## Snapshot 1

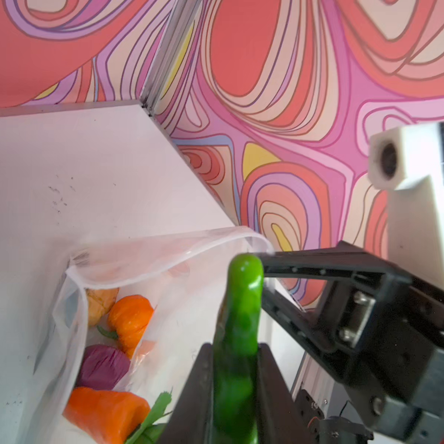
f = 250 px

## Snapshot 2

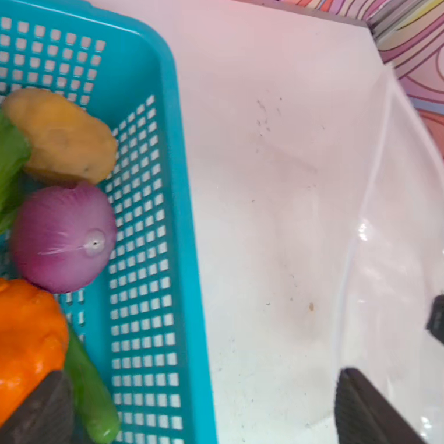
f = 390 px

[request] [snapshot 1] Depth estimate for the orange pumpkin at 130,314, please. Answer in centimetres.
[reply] 32.8
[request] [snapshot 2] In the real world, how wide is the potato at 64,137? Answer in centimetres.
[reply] 5.7
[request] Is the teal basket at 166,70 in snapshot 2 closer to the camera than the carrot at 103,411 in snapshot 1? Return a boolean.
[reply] False
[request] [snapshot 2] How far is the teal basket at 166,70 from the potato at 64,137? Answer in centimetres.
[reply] 8.8
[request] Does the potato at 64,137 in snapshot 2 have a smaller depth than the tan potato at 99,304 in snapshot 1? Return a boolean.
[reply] True
